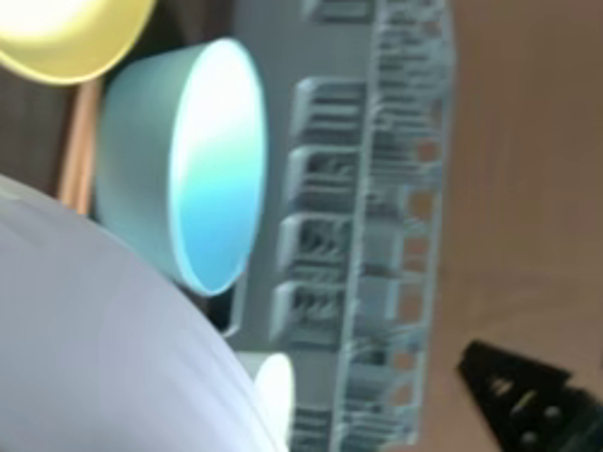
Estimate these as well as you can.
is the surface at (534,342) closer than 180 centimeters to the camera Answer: yes
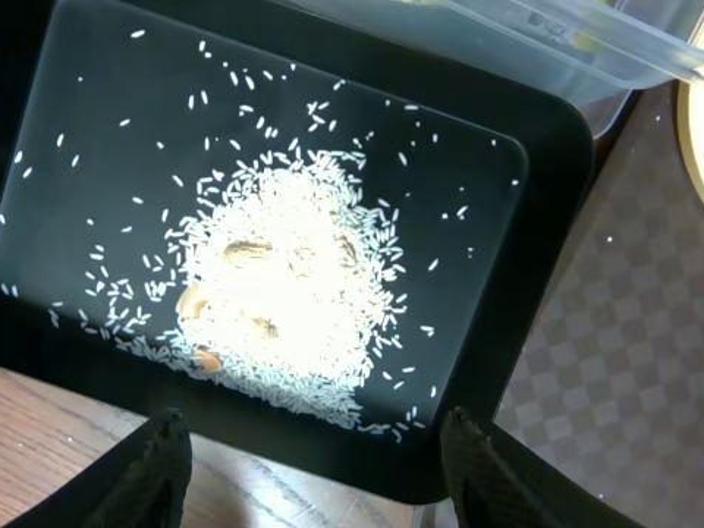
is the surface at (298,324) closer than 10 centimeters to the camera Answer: no
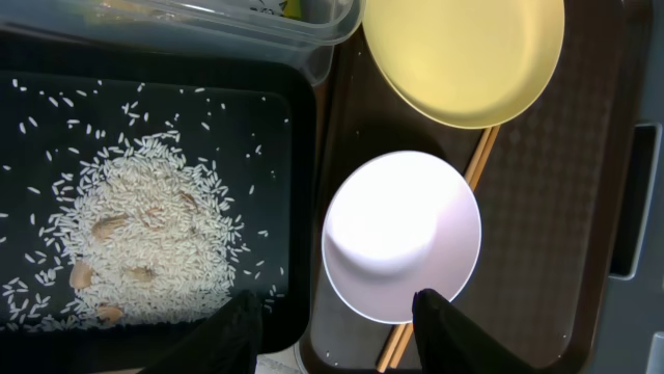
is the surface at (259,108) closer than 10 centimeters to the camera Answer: no
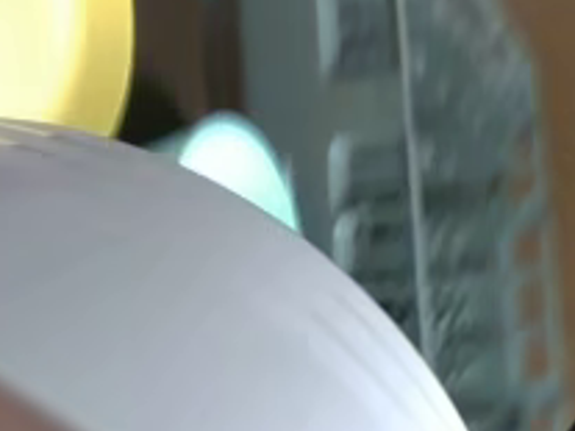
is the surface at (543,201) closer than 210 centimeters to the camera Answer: yes
